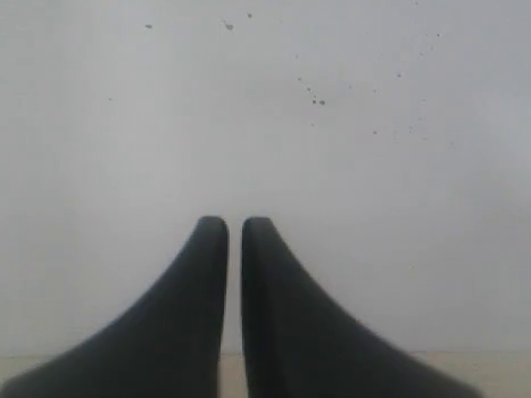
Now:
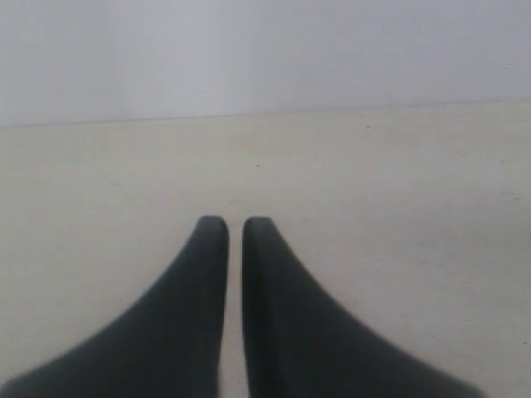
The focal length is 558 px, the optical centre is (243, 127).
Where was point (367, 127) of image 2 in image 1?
hidden
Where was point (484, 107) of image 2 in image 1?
[437, 361]
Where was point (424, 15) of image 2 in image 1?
[376, 271]
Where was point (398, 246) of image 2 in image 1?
out of view
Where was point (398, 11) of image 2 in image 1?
[352, 266]
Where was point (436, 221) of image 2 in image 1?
out of view
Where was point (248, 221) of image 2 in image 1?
on the gripper
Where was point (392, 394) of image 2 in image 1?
on the gripper
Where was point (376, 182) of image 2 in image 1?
out of view
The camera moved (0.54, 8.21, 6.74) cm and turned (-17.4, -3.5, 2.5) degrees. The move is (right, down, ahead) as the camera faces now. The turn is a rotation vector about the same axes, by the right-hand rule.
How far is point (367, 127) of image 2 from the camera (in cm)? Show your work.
Same point in image 1: hidden, so can't triangulate
Depth ≈ 65.2 cm
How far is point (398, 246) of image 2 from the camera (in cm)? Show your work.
Same point in image 1: out of view, so can't triangulate
Depth ≈ 45.4 cm
